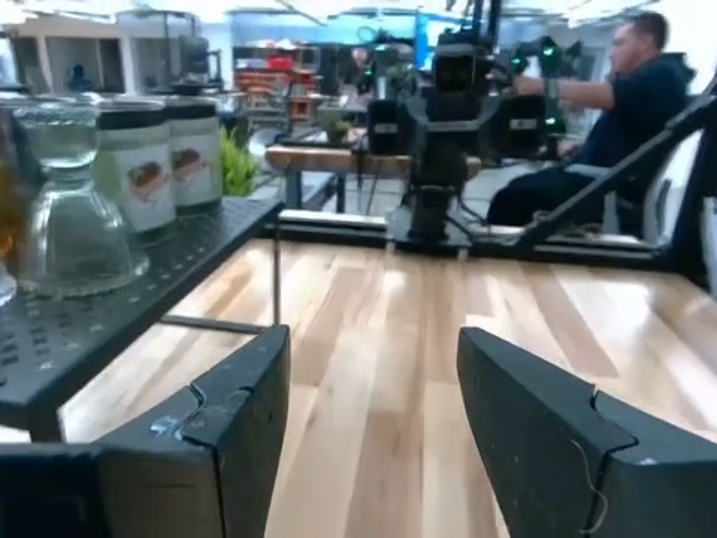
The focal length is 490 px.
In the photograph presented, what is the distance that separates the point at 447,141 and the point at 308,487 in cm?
39.6

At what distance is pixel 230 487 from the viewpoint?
6.4cm

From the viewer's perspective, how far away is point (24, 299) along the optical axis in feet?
0.790

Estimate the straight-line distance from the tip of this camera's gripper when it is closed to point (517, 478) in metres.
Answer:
0.039

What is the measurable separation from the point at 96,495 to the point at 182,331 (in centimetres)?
49.3

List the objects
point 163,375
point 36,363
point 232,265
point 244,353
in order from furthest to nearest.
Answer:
point 232,265, point 163,375, point 36,363, point 244,353

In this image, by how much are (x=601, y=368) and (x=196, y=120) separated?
0.426m

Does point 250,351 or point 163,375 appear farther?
point 163,375

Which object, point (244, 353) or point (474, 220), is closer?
point (244, 353)

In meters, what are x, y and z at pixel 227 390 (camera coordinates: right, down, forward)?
(-0.020, 0.018, 0.072)

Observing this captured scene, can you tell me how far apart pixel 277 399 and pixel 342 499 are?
248 mm

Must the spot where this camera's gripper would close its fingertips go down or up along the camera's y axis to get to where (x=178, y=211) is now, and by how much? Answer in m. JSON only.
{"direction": "up", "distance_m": 0.067}

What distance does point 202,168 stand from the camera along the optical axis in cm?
38.6

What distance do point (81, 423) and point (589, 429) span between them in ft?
1.278

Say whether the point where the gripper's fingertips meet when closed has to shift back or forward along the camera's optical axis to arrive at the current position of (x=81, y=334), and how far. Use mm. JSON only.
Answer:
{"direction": "forward", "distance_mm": 101}

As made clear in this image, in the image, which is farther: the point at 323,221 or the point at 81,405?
the point at 323,221

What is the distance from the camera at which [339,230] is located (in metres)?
0.808

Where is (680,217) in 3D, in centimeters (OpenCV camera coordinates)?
(45.7, -7.4, 71.0)

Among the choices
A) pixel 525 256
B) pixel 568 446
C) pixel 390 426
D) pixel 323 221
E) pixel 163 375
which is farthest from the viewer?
pixel 323 221

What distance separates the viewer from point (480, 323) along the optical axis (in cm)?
54.8

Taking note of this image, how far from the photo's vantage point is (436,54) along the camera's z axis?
541 millimetres

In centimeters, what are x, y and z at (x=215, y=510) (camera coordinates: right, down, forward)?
(-1.8, 3.0, 5.8)

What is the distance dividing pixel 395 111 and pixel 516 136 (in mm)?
135

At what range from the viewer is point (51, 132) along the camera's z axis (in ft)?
0.778

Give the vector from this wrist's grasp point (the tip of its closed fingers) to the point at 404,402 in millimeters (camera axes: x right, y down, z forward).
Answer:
(33, 91, 293)

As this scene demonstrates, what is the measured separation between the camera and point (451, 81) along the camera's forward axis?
1.798 feet

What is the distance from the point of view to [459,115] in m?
0.546
